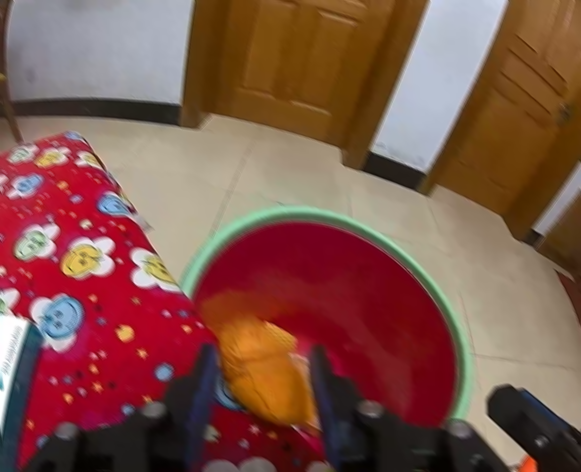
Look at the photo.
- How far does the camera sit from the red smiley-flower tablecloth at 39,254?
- 15.1cm
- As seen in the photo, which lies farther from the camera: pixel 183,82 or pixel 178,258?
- pixel 183,82
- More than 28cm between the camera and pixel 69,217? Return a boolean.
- false
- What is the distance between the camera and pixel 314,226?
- 29.1cm
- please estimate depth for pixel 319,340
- 40.8cm
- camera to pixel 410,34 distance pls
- 105.7cm
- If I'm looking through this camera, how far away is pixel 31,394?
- 9.2cm
